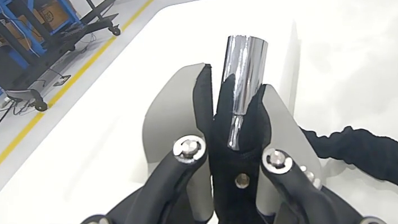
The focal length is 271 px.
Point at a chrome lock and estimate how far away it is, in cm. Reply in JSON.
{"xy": [245, 72], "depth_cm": 11.5}
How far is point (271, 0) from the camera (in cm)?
51.7
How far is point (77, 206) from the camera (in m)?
0.227
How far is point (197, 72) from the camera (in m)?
0.110
